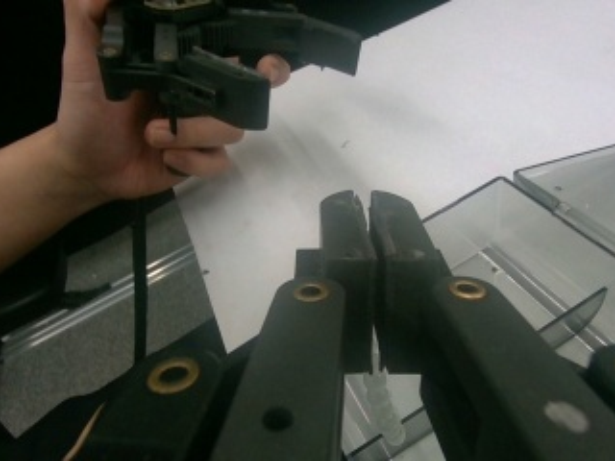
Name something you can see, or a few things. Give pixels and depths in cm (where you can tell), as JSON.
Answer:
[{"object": "beads", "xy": [383, 404]}, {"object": "box", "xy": [521, 250], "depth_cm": 20.5}]

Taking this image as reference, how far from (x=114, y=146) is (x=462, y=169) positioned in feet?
0.70

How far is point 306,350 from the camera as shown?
0.06 metres

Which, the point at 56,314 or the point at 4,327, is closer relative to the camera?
the point at 4,327

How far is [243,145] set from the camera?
35.0 cm

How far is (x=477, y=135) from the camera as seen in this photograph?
278 millimetres

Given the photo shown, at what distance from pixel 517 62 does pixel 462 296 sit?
32.7 cm

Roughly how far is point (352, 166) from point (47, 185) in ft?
0.64

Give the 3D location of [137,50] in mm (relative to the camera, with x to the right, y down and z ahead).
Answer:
(-78, -83, 197)

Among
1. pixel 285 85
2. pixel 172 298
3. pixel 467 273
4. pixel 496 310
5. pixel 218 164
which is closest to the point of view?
pixel 496 310

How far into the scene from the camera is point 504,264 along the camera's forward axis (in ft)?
0.67

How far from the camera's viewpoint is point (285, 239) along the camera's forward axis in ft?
0.86

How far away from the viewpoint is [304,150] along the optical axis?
320 millimetres

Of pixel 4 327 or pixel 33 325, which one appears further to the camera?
pixel 33 325

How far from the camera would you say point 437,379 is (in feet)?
0.24

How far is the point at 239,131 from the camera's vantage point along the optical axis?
26.5 cm

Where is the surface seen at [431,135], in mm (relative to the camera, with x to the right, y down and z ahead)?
(88, -67, 290)

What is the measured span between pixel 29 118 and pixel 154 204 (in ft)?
1.65
